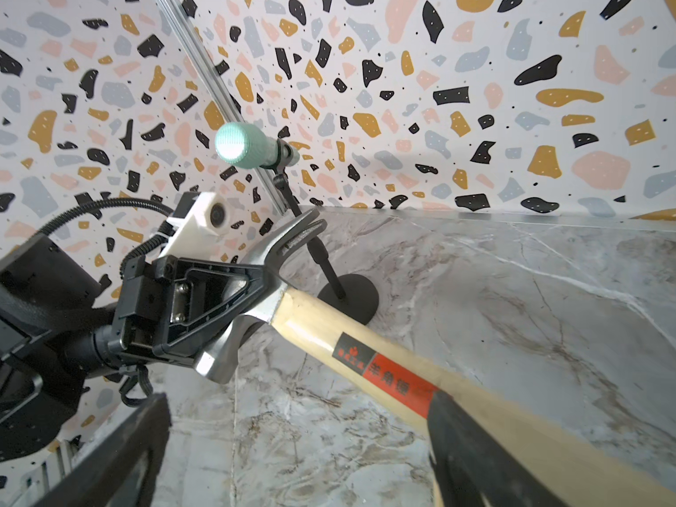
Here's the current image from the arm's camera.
- For alignment with the handle @ (585, 476), what lateral step should the arm take? A rough figure will do.
- 10 cm right
- vertical offset of the handle @ (585, 476) from the tool axis in the gripper frame? A rough figure will do.
- 3 cm down
- Range to the handle @ (585, 476)? A rough figure will do.
- around 11 cm
